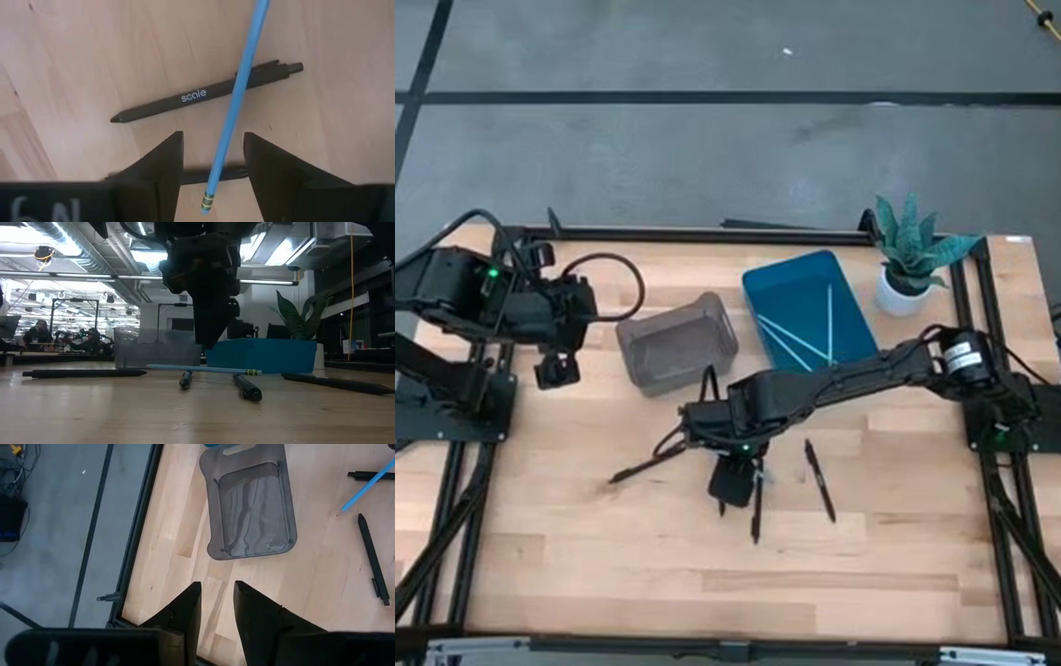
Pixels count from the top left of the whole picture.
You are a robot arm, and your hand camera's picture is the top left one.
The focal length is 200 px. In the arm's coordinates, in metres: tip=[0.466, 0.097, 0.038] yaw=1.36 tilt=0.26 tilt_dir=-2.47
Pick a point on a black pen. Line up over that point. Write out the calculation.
Black pen: pixel (203, 92)
Spot straight below the gripper: (222, 123)
Offset right in the picture ≈ -0.012 m
Offset up in the picture ≈ 0.024 m
Picture right, in the arm's axes = (cos(yaw), sin(yaw)) = (cos(1.36), sin(1.36)) = (0.209, 0.978)
Picture up, in the arm's axes = (-sin(yaw), cos(yaw)) = (-0.978, 0.209)
Move = offset right × picture right + offset up × picture up = -0.012 × (0.209, 0.978) + 0.024 × (-0.978, 0.209) = (-0.026, -0.007) m
Goal = tip + move = (0.466, 0.097) + (-0.026, -0.007) = (0.440, 0.090) m
Length of the move = √((-0.026)² + (-0.007)²) = 0.027 m
Lined up already (within 0.02 m)? 0.027 ≥ 0.02, so no
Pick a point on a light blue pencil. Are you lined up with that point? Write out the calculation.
Light blue pencil: pixel (238, 101)
Spot straight below the gripper: (222, 123)
Offset right in the picture ≈ 0.011 m
Offset up in the picture ≈ 0.019 m
Picture right, in the arm's axes = (cos(yaw), sin(yaw)) = (cos(1.36), sin(1.36)) = (0.209, 0.978)
Picture up, in the arm's axes = (-sin(yaw), cos(yaw)) = (-0.978, 0.209)
Move = offset right × picture right + offset up × picture up = 0.011 × (0.209, 0.978) + 0.019 × (-0.978, 0.209) = (-0.016, 0.015) m
Goal = tip + move = (0.466, 0.097) + (-0.016, 0.015) = (0.450, 0.112) m
Length of the move = √((-0.016)² + 0.015²) = 0.022 m
Lined up (within 0.02 m)? 0.022 ≥ 0.02, so no
